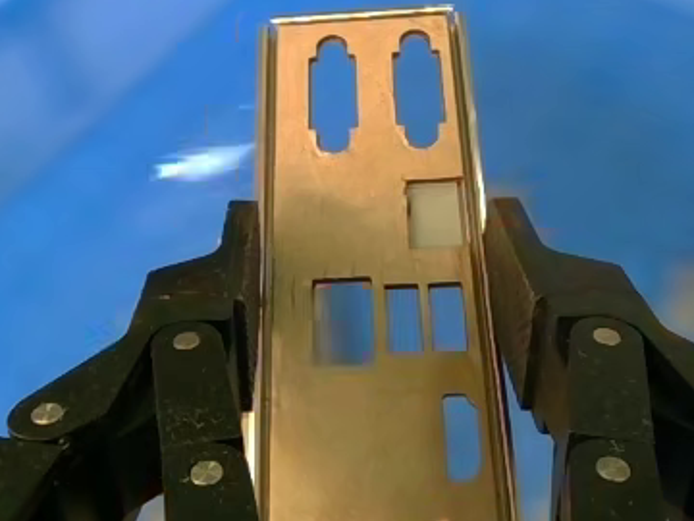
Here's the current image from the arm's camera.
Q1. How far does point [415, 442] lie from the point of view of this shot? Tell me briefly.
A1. Roughly 6.0 inches from the viewpoint.

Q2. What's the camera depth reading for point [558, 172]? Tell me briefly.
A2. I'd estimate 12.3 inches.

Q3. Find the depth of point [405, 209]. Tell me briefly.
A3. It's about 6.7 inches away.

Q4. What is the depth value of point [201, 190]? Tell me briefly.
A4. It's 12.4 inches away.

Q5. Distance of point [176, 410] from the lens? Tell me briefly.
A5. That's 4.2 inches.

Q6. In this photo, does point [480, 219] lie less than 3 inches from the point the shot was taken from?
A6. No

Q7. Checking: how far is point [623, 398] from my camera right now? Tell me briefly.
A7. Maybe 4.3 inches.

